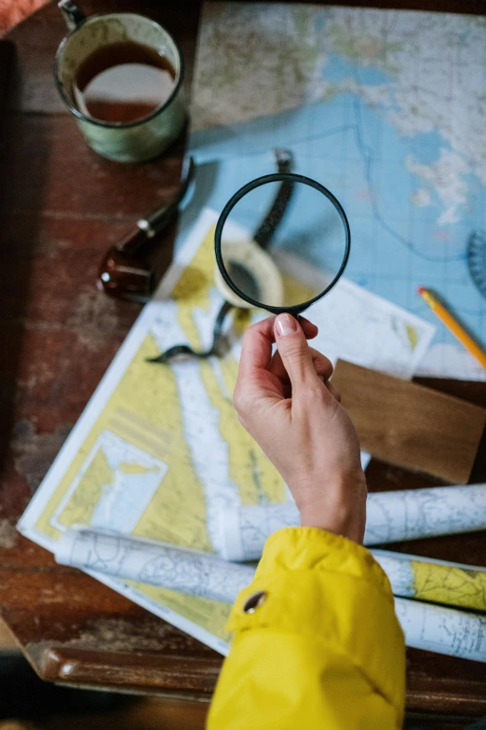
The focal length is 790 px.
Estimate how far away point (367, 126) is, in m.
0.640
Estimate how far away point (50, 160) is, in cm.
64.4
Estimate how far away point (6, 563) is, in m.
0.598
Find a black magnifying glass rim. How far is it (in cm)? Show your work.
Position in the image: (251, 187)
Edge pixels: (272, 312), (285, 172)
Size in pixels = sqrt((285 - 272)^2 + (312 - 172)^2) = 141 px
Physical size ≈ 9.0 cm
Depth = focal length * physical size / size in pixels = 790 * 9.0 / 141 = 50.4 cm
